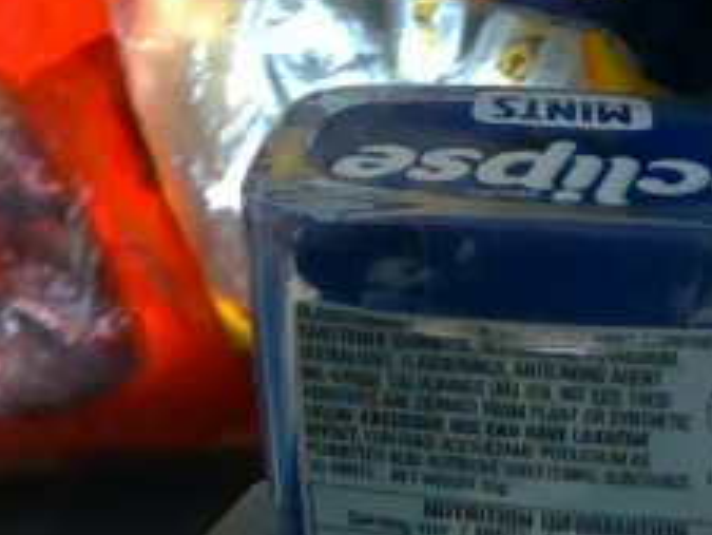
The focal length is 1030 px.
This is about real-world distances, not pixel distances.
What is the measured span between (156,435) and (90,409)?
12 millimetres

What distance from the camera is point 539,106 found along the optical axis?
0.075 meters

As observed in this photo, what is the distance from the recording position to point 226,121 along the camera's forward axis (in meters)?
0.143

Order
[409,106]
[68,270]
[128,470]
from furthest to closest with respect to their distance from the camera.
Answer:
[128,470], [68,270], [409,106]

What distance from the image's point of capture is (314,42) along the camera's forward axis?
133 millimetres

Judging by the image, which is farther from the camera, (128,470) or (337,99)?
(128,470)

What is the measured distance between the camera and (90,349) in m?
0.170

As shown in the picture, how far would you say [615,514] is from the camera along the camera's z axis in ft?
0.234

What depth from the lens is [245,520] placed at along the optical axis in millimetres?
88

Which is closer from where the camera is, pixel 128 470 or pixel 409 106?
pixel 409 106

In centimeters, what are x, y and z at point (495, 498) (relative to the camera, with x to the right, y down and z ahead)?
(1.0, 1.6, 7.3)

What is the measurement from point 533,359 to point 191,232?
0.100 metres

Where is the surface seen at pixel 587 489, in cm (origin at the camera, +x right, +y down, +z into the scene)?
(1.6, 1.5, 7.1)

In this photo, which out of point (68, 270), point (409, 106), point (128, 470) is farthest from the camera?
point (128, 470)

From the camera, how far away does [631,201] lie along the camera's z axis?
0.208 feet

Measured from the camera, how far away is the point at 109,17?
15.3cm

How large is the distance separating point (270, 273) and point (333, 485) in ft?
0.055

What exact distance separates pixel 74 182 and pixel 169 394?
37 millimetres

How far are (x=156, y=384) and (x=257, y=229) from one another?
0.109m

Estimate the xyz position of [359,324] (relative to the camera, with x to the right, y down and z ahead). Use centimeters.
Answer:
(0.1, 0.4, 6.9)

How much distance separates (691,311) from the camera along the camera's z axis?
0.063 metres
